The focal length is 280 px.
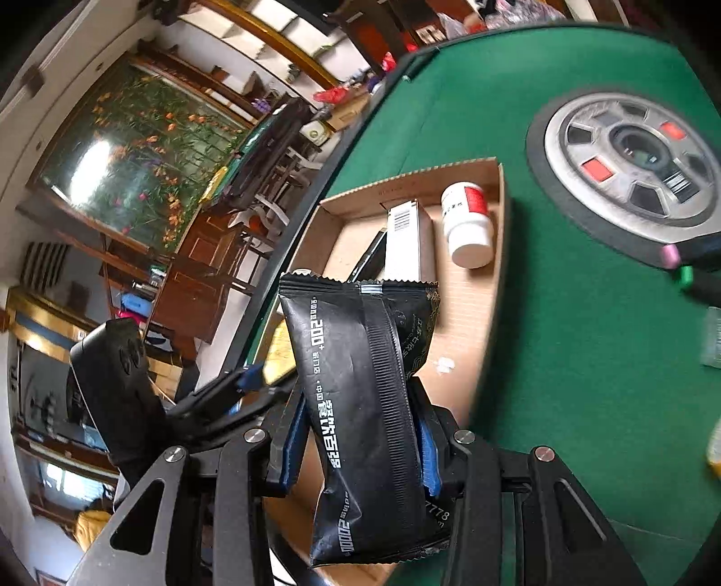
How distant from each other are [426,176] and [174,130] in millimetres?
3193

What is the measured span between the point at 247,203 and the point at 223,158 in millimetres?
1651

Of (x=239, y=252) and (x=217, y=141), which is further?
(x=217, y=141)

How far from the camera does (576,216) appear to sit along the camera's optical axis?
13.1 centimetres

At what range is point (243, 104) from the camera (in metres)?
2.346

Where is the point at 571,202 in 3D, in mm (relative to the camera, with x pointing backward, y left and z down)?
(-136, -147, -74)

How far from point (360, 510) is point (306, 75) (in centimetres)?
315.2

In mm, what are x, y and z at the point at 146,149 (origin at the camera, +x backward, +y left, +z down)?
(-1833, 2120, -1636)

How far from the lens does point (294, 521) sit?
0.173 m

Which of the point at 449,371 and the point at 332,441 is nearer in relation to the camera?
the point at 332,441

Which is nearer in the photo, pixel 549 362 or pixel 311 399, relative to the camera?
pixel 311 399

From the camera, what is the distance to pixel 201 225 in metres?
2.324

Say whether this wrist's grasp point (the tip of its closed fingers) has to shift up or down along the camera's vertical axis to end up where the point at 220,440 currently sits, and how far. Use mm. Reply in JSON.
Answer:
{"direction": "down", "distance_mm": 32}

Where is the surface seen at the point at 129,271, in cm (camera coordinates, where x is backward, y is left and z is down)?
(-201.4, 220.7, -38.6)

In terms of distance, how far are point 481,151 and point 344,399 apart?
0.808 feet

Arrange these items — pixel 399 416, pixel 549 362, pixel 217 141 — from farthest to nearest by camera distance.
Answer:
pixel 217 141
pixel 549 362
pixel 399 416

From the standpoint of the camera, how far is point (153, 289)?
217.9 cm

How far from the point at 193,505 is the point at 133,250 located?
293.9 cm

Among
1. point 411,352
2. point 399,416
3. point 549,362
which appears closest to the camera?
point 399,416

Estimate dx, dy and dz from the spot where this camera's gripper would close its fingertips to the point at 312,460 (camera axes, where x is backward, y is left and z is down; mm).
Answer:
(-70, 37, 84)

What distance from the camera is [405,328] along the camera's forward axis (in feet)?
0.311

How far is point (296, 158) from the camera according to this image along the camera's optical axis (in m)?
1.750

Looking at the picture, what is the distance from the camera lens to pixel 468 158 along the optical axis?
0.214m

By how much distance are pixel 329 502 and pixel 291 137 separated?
6.090 ft

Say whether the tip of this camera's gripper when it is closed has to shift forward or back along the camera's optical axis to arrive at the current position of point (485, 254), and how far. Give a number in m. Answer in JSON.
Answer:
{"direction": "forward", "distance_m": 0.025}

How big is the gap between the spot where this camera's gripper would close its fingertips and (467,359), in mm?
70

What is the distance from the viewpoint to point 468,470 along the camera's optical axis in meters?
0.059
